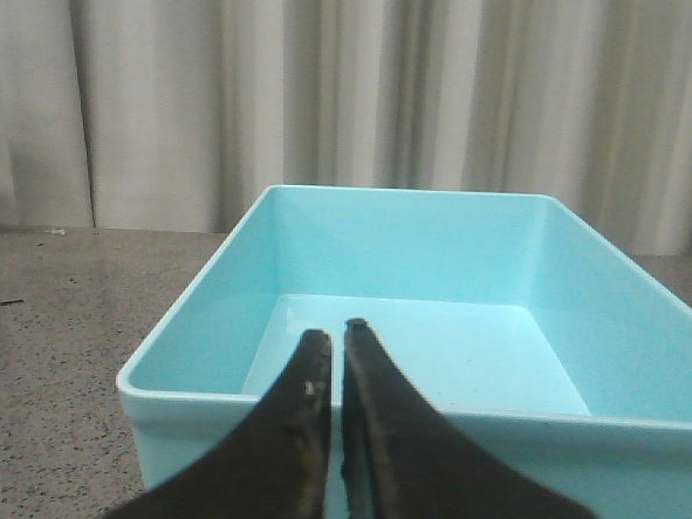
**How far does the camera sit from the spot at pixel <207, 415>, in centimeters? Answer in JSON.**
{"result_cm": 19.7}

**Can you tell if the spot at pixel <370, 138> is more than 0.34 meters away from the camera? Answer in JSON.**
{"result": true}

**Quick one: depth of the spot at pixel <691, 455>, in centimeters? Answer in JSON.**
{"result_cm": 19.6}

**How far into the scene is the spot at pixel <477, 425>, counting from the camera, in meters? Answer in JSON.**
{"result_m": 0.193}

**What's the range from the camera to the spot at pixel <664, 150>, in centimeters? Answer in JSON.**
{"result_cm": 64.3}

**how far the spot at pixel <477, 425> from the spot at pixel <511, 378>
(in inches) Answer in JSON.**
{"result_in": 8.3}

